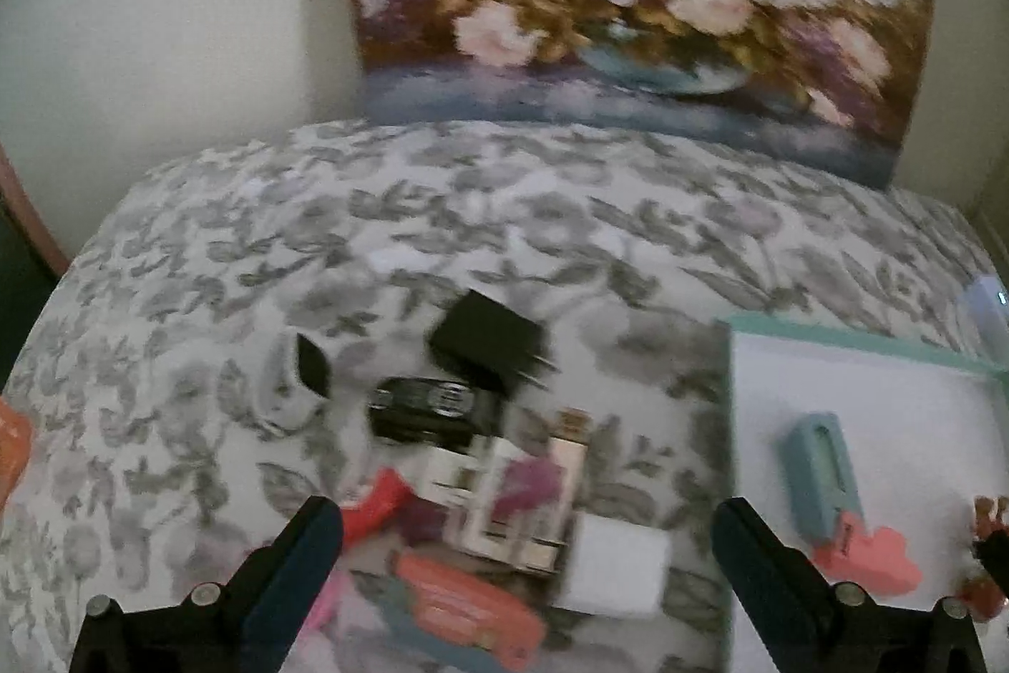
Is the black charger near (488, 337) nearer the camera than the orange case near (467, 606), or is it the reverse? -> The orange case.
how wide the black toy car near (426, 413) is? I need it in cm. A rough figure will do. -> 3 centimetres.
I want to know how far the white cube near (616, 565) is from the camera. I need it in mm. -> 161 millimetres.
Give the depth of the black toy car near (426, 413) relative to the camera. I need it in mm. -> 205 millimetres.
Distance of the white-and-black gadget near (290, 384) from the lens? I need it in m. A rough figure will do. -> 0.21 metres.
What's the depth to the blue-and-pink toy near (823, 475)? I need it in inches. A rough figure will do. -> 7 inches.
